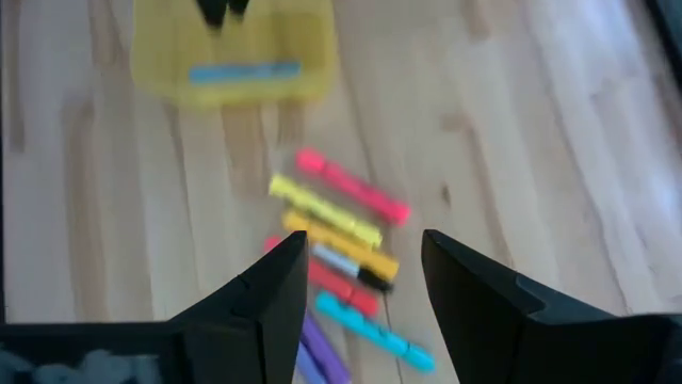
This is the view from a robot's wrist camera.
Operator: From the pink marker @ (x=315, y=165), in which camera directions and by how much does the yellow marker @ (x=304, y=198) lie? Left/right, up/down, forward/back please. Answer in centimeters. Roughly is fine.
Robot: 1 cm to the left / 3 cm down / 1 cm back
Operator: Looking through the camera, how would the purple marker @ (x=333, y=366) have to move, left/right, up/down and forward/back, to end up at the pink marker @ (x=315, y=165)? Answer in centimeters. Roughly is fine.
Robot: 2 cm to the left / 18 cm up / 3 cm forward
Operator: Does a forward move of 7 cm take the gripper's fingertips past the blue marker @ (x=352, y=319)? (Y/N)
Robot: N
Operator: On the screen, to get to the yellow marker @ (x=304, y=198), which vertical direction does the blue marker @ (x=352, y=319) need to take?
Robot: Up
